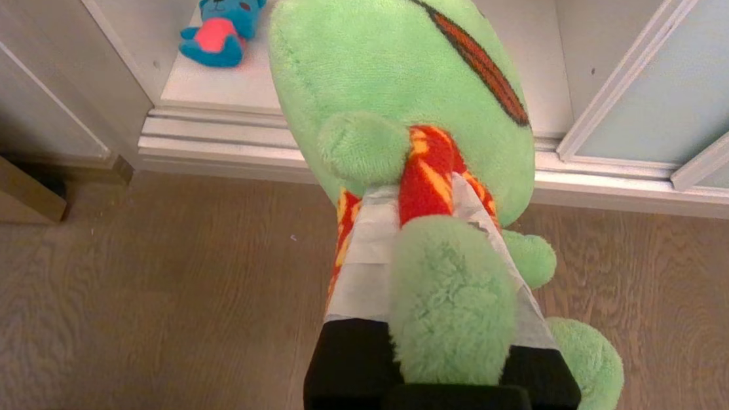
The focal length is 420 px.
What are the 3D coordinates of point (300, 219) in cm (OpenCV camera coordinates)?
(-11.3, 2.5, 75.3)

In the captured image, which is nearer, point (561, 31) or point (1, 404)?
point (1, 404)

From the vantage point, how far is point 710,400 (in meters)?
0.635

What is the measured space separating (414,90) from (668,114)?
2.092ft

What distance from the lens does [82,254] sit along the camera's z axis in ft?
2.374

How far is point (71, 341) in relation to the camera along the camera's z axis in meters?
0.665

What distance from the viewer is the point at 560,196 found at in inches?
29.29

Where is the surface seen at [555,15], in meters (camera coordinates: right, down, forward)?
(0.400, -0.398, 0.864)

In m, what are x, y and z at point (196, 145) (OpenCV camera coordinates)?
(-0.291, -0.104, 0.739)

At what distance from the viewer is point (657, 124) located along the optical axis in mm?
618

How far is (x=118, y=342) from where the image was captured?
665 millimetres

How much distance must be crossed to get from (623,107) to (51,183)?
957 mm

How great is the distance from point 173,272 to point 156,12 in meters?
0.447

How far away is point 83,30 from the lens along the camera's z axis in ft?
1.943

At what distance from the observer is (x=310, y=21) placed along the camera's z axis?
0.135m

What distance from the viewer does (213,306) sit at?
68.8 centimetres

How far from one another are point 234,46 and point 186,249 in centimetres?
36.2

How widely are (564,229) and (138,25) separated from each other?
0.802m

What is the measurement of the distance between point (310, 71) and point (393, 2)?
3.5 centimetres
